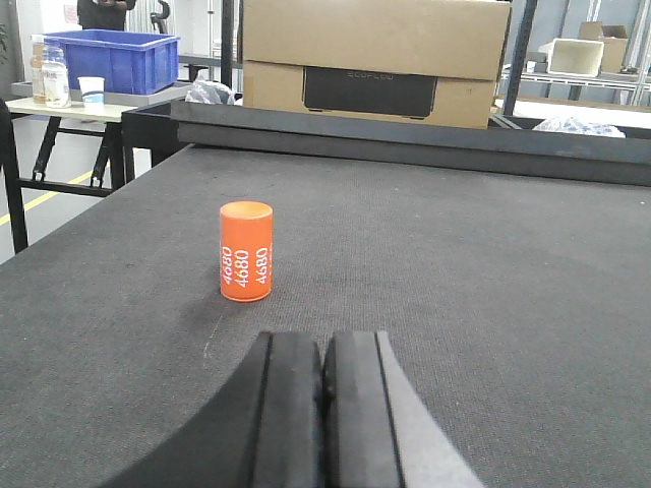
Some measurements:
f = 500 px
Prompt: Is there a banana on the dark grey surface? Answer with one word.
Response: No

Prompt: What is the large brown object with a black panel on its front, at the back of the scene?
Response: It is a cardboard box.

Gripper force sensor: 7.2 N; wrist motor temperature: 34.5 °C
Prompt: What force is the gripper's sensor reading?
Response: The gripper force sensor reads 7.2 N.

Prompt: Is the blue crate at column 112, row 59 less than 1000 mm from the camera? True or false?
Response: False

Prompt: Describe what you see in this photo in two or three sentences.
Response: A small cylinder stands upright on a wide dark grey surface, with the dark fingers of a gripper reaching in from the bottom of the view. Behind the surface are a large cardboard box, a plastic crate, some bottles and a cup. The setting looks like a workshop or lab.

